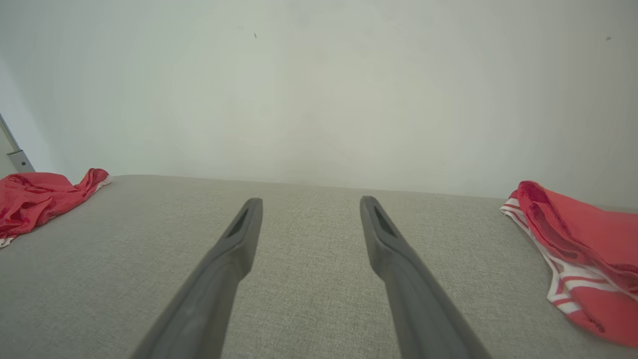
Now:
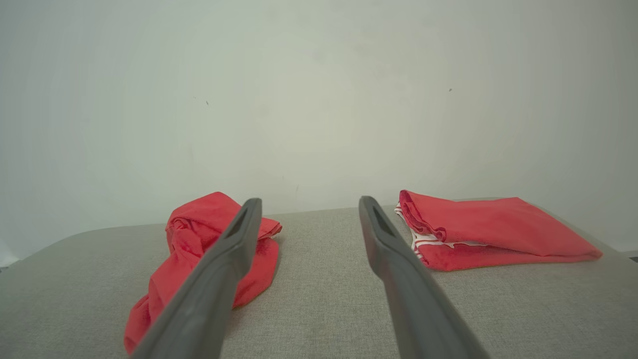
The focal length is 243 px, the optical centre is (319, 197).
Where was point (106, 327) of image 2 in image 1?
[82, 315]
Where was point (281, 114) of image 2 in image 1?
[347, 56]
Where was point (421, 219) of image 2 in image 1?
[570, 236]
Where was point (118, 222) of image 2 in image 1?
[156, 170]
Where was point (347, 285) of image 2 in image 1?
hidden
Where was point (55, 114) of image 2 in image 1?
[97, 44]
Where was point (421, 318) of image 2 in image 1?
on the gripper
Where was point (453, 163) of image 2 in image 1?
[584, 150]
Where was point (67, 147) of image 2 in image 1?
[108, 83]
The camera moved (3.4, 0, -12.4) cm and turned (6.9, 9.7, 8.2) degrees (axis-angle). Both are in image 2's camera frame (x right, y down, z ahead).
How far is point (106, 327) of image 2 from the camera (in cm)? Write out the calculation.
Match in image 1: (82, 315)
Lens distortion: too large to triangulate
Estimated depth: about 26.9 cm
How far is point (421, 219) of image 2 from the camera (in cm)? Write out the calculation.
Match in image 1: (570, 236)
Lens distortion: too large to triangulate
Estimated depth: about 34.8 cm
